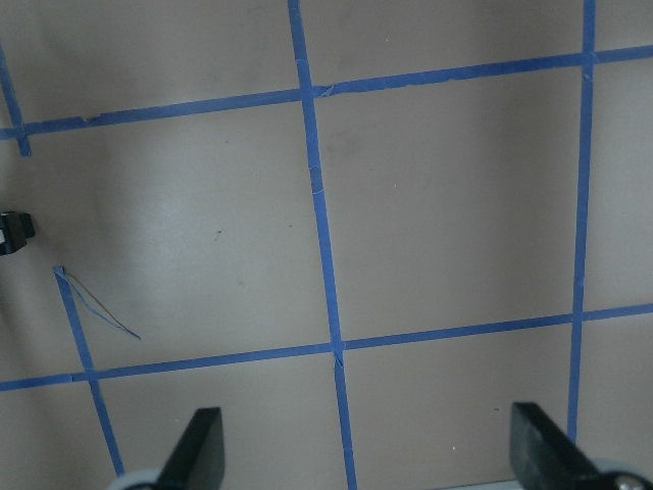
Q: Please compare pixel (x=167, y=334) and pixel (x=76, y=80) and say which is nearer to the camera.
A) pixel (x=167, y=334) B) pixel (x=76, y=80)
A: B) pixel (x=76, y=80)
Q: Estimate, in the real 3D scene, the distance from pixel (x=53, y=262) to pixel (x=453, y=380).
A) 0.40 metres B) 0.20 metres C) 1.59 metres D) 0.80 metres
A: A) 0.40 metres
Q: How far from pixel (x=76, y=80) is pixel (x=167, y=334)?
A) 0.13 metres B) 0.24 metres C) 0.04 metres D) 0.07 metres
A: B) 0.24 metres
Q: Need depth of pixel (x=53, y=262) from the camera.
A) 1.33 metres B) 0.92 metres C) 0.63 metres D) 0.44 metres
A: D) 0.44 metres
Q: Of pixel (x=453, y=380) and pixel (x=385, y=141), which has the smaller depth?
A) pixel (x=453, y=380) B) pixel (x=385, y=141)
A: B) pixel (x=385, y=141)
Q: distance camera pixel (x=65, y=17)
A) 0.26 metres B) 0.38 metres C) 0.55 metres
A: B) 0.38 metres
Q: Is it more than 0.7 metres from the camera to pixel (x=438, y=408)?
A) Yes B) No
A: B) No
